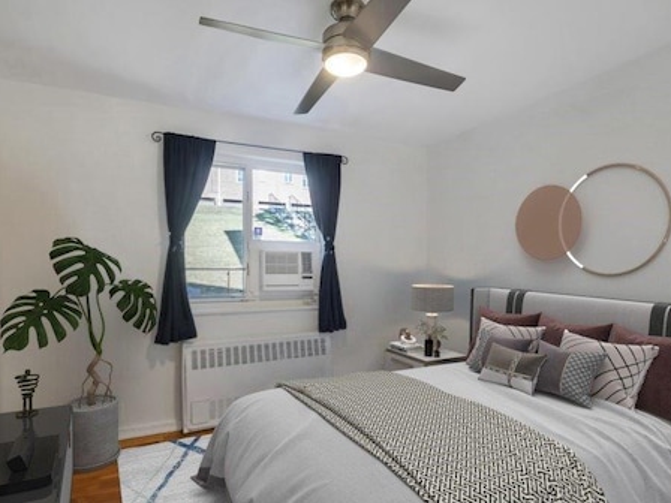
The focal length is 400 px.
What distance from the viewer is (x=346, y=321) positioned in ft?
12.4

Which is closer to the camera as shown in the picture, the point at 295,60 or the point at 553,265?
the point at 295,60

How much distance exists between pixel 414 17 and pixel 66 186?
2.47 m

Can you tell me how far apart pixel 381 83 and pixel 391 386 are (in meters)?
1.97

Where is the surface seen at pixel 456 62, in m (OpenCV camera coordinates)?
(0.71, -1.12, 2.52)

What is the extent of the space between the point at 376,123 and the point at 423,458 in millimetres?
2824

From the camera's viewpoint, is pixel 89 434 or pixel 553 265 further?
pixel 553 265

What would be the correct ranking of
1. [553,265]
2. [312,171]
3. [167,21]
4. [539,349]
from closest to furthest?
[167,21] → [539,349] → [553,265] → [312,171]

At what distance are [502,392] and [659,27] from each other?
2.11 meters

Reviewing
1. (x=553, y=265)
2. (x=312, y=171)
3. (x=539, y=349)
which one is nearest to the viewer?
(x=539, y=349)

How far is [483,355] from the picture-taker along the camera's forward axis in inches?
105

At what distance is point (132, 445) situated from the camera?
2.74 metres

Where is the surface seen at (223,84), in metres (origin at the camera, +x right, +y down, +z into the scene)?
(-0.76, -1.12, 2.73)

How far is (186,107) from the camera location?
10.2 feet

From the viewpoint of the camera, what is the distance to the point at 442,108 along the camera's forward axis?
326 cm

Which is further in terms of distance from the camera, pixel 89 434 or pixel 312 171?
pixel 312 171

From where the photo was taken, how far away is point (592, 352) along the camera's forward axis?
7.27ft

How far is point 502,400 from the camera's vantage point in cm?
215

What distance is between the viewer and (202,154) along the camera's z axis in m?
3.13

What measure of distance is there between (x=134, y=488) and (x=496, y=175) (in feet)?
11.4

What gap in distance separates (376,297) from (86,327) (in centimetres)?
251

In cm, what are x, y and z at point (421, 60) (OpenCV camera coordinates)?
(50, -113, 250)

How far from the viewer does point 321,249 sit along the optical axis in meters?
3.77
